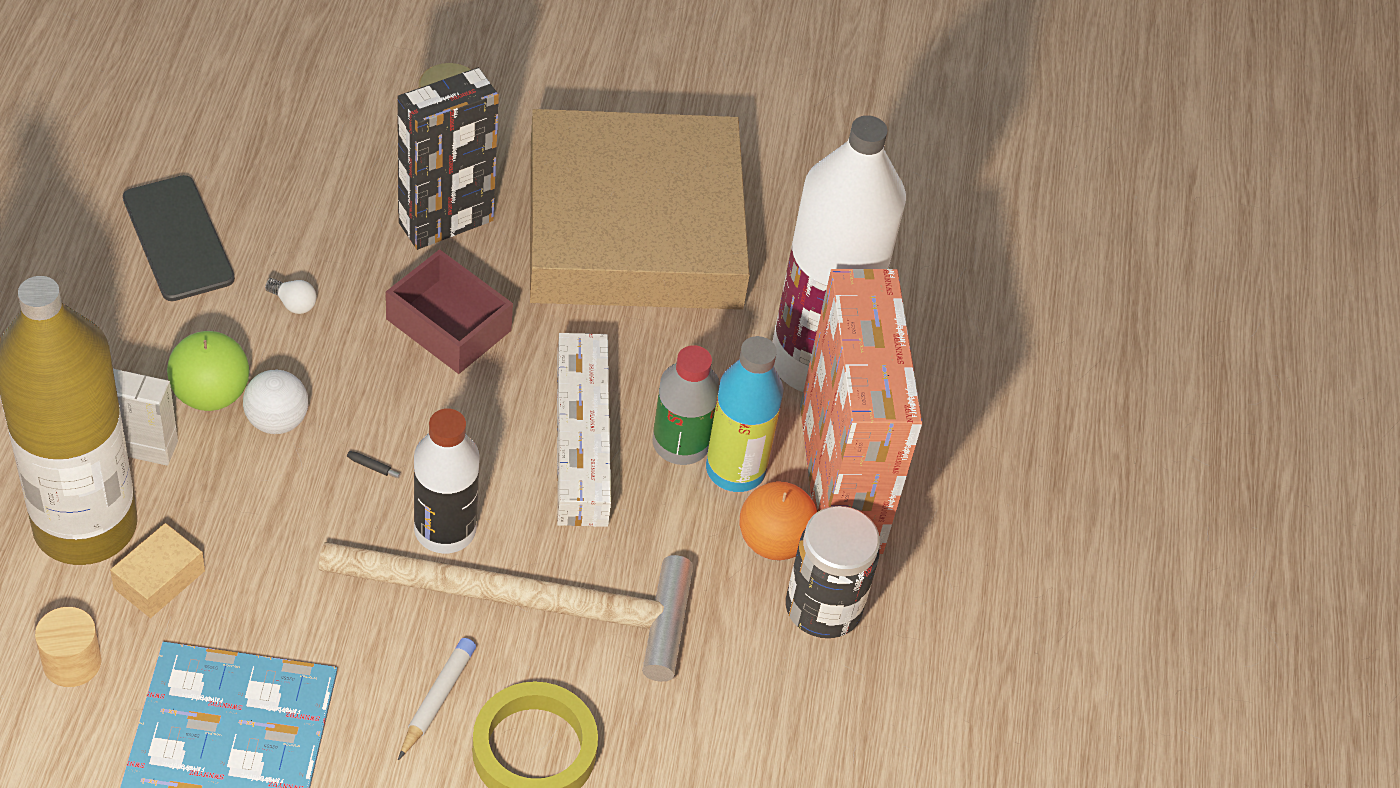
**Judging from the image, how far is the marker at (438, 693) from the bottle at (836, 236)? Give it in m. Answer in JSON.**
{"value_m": 0.51}

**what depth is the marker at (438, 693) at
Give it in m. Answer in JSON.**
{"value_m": 1.90}

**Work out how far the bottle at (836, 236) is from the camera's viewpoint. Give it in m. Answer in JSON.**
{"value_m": 1.97}

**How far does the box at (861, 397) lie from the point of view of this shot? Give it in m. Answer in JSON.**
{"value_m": 1.90}

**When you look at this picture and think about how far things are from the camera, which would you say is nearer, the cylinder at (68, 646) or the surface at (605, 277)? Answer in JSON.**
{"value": "cylinder at (68, 646)"}

